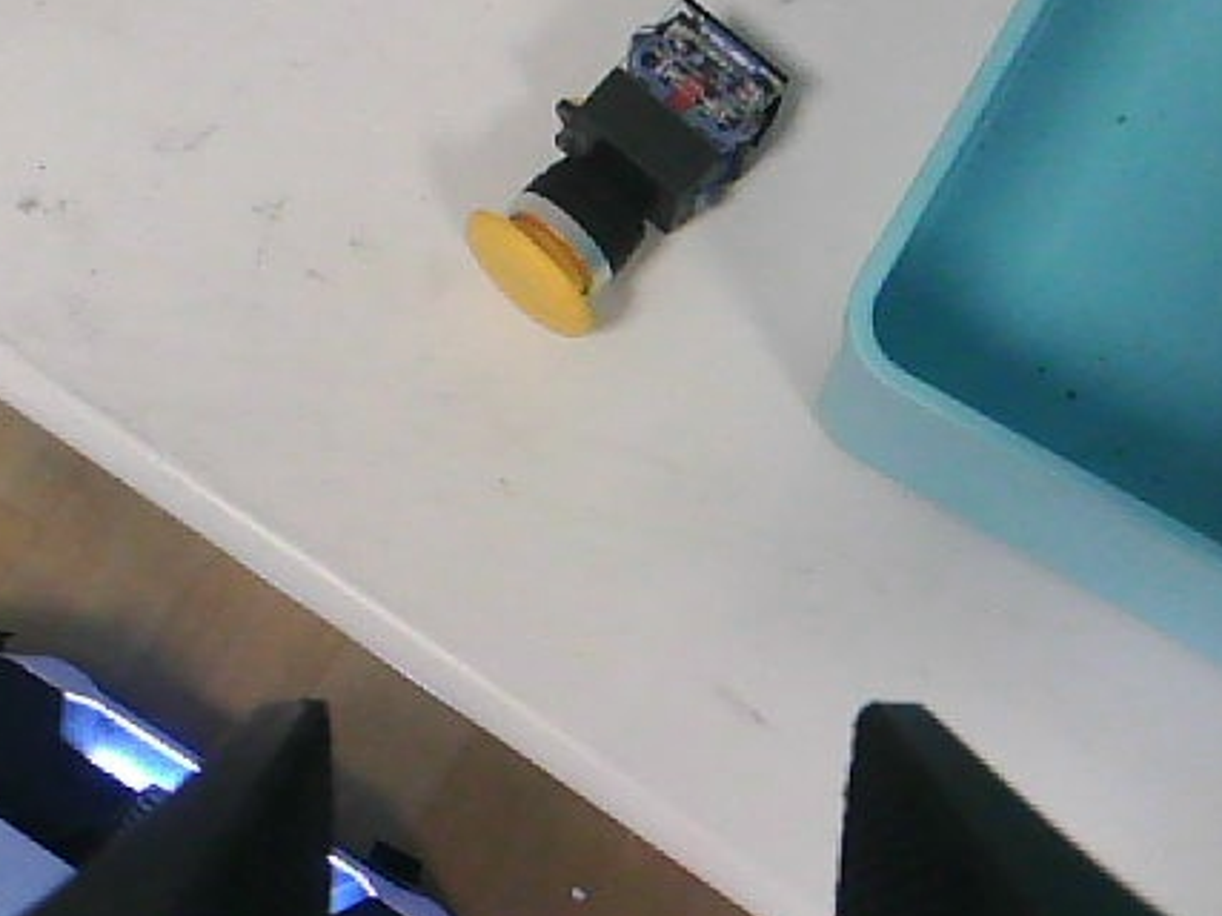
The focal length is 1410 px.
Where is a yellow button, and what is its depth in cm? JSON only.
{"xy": [533, 267], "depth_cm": 31.1}
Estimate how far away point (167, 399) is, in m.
0.34
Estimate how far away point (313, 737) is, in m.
0.10
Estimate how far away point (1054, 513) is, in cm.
26.5
